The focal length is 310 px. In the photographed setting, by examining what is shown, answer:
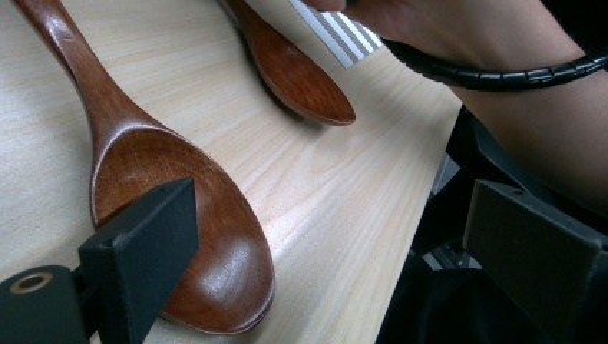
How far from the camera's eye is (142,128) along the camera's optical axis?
8.5 cm

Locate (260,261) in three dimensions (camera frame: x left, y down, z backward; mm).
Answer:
(13, 27, -95)

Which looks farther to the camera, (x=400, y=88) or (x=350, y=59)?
(x=400, y=88)

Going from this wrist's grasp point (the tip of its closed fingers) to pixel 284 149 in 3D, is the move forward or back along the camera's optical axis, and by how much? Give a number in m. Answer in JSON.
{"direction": "forward", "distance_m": 0.033}

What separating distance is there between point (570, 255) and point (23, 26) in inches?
6.46

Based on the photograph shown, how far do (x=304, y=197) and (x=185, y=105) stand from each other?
0.208ft

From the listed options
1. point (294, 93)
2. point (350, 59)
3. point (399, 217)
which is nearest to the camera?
point (294, 93)

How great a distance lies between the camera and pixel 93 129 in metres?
0.079

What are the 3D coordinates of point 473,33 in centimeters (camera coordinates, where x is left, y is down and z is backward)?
(-8.4, -6.9, -15.3)

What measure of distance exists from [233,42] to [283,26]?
4.8 cm

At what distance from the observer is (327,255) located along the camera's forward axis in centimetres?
13.4

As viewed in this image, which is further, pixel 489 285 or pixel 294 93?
pixel 489 285

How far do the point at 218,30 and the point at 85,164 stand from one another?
0.095 metres

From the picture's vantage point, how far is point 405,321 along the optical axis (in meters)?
0.231

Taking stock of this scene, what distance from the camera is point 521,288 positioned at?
0.076m

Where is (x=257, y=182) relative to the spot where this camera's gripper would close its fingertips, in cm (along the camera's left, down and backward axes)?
(2.9, -0.3, -1.6)

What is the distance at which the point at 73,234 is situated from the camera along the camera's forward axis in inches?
3.32

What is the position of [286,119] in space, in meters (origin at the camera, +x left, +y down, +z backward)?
(0.009, -0.026, -0.157)

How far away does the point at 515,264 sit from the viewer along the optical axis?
0.078 meters

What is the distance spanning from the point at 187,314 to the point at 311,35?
186 millimetres

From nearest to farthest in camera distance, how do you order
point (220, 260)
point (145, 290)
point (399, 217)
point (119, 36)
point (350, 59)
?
point (145, 290), point (220, 260), point (119, 36), point (399, 217), point (350, 59)

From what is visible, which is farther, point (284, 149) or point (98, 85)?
point (284, 149)

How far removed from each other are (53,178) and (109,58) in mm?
51

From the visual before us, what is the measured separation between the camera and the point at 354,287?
0.136 metres

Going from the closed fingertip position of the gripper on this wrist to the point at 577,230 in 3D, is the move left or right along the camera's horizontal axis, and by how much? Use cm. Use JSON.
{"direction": "right", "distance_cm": 4.7}

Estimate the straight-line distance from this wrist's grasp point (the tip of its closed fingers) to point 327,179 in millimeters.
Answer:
42

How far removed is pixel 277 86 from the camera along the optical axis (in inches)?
5.84
